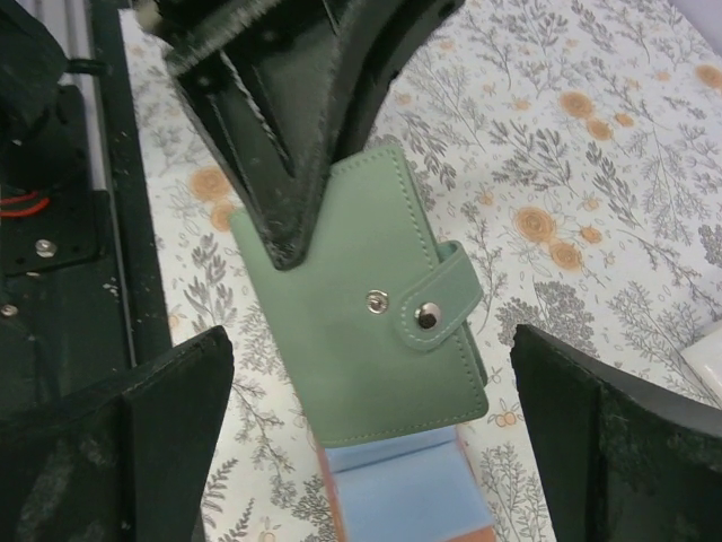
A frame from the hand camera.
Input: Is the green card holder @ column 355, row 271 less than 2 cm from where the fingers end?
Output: Nope.
